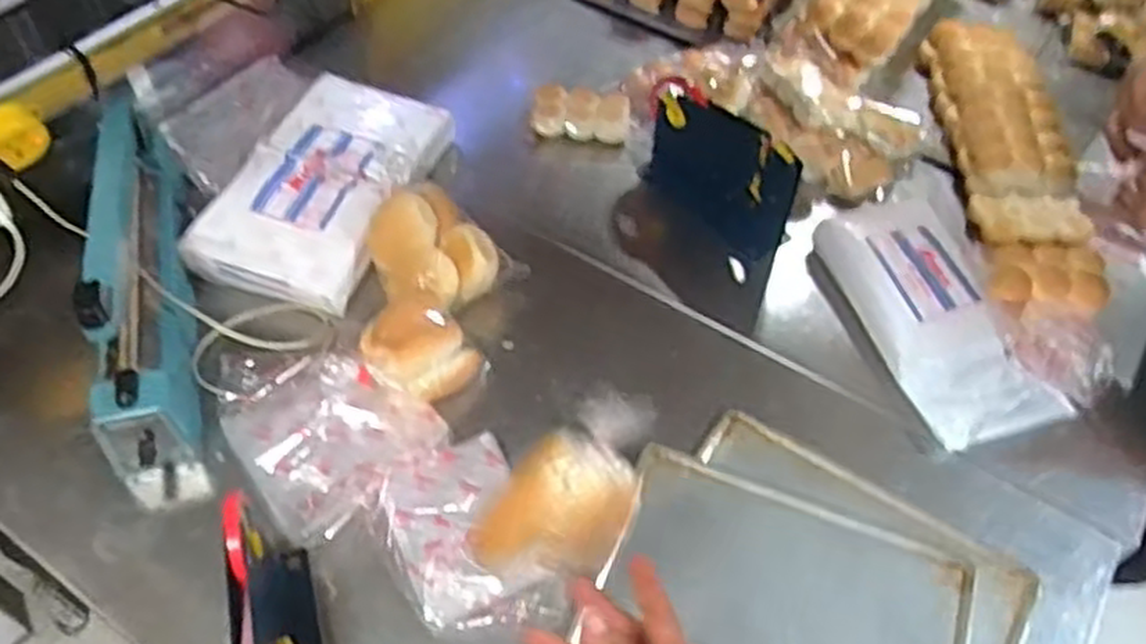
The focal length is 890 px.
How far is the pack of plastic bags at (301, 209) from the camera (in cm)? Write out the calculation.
Edges: (379, 90), (251, 293)
Physical size ≈ 28.8 cm
Size in the image = √((379 − 251)² + (293 − 90)²) = 240 px
Depth = focal length × physical size ÷ size in the image = 890 × 28.8 ÷ 240 = 106.8 cm
